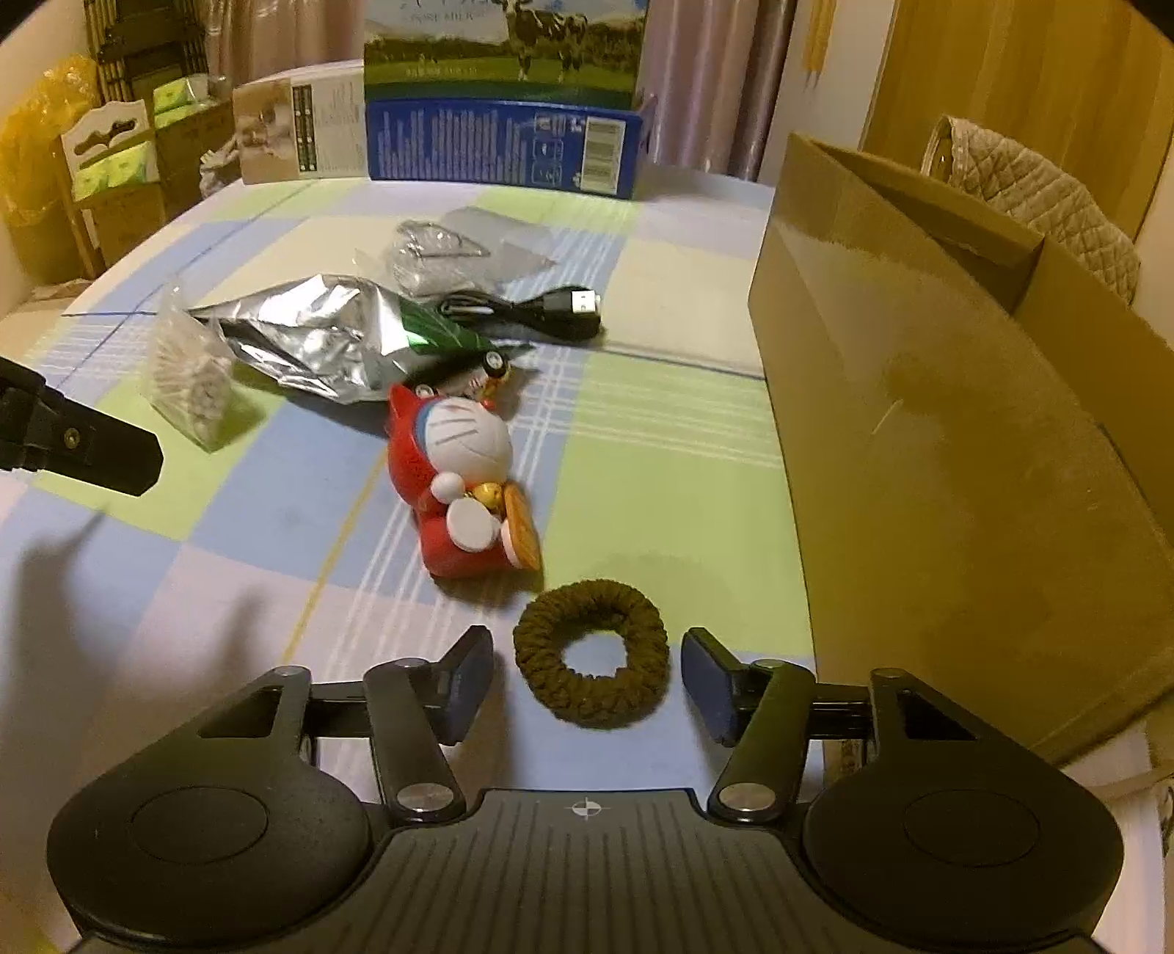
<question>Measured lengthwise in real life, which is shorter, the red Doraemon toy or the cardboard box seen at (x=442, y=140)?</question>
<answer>red Doraemon toy</answer>
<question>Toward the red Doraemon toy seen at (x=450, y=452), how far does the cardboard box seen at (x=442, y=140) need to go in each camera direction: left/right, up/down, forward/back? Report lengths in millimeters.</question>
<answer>right: 96; down: 340; back: 263</answer>
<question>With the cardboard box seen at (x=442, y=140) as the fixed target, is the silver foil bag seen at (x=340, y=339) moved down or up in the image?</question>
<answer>up</answer>
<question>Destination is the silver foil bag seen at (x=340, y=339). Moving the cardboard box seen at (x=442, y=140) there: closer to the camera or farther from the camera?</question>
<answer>closer</answer>
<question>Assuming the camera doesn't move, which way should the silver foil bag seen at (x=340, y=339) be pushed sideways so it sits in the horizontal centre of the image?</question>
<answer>right</answer>
